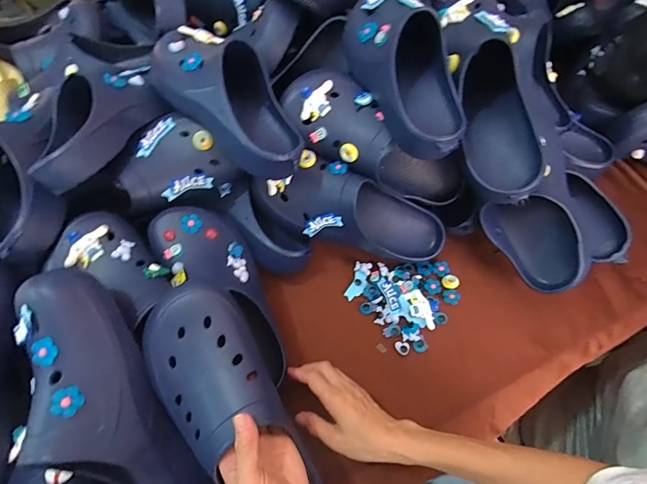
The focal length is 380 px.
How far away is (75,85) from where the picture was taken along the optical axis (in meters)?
0.506

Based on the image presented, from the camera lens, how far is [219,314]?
1.300 ft

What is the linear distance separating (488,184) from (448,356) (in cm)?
24.8

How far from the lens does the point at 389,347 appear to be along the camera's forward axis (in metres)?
0.543

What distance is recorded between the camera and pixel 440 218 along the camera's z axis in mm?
591

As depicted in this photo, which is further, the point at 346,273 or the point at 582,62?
the point at 582,62

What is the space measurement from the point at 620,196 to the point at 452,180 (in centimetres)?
34.4

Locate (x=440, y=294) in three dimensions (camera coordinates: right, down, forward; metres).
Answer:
(0.179, 0.080, 0.575)

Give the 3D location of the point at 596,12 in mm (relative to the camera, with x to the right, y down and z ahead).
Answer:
(553, -466, 755)

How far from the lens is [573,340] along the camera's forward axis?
54.3cm

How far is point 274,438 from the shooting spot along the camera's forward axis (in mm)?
374

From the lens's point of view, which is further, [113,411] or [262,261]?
[262,261]

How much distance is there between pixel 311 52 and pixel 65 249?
18.21 inches

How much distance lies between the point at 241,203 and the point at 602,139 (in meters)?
0.643

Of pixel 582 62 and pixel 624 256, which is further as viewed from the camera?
pixel 582 62

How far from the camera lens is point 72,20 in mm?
694

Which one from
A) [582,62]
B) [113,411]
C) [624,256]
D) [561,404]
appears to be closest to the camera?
[113,411]

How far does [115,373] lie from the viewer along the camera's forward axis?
0.378 metres

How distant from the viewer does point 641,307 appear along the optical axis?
1.840ft

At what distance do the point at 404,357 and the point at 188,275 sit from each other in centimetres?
31.3

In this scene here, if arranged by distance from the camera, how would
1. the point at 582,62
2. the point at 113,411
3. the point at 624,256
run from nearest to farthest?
the point at 113,411 → the point at 624,256 → the point at 582,62

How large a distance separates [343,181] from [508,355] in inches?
13.35

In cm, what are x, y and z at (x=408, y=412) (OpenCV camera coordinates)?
(11.6, 23.2, 51.2)
